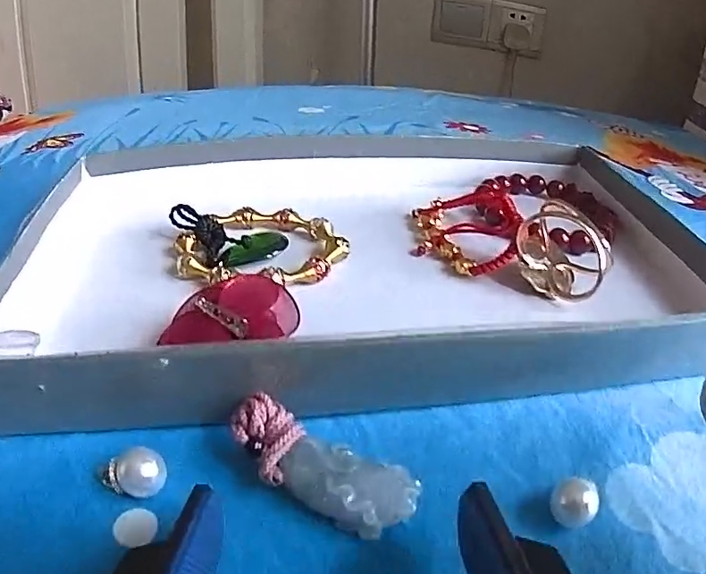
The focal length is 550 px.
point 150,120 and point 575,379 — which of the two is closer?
point 575,379

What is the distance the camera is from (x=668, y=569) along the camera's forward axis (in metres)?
0.119

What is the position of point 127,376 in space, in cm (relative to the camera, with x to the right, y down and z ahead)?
(-6.1, 2.3, 13.9)

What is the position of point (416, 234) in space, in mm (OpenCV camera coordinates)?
(30, -25, 255)

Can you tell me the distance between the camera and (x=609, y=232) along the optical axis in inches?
10.43

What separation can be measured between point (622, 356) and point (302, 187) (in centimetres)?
17.7

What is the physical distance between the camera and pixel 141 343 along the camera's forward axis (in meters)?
0.184

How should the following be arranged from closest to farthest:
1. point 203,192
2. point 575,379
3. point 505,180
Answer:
point 575,379 < point 203,192 < point 505,180

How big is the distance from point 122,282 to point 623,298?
0.708 feet

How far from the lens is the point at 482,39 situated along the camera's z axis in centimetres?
79.4

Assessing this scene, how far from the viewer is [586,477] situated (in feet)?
0.480

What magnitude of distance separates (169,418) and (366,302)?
3.51 inches

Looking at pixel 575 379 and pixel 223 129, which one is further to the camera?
pixel 223 129

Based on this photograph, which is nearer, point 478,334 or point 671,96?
point 478,334

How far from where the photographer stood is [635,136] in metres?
0.496

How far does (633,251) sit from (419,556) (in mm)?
207

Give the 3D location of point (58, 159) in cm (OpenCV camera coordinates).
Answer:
(-20.7, -9.7, 34.7)

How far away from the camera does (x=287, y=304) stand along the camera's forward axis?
173 mm

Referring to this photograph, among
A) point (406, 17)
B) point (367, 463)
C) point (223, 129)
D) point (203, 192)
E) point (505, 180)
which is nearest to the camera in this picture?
point (367, 463)

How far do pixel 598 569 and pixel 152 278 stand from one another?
0.192m

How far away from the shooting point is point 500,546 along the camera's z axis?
0.277ft

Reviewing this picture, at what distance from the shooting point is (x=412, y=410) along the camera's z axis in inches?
6.57

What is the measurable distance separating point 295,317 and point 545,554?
0.362 ft
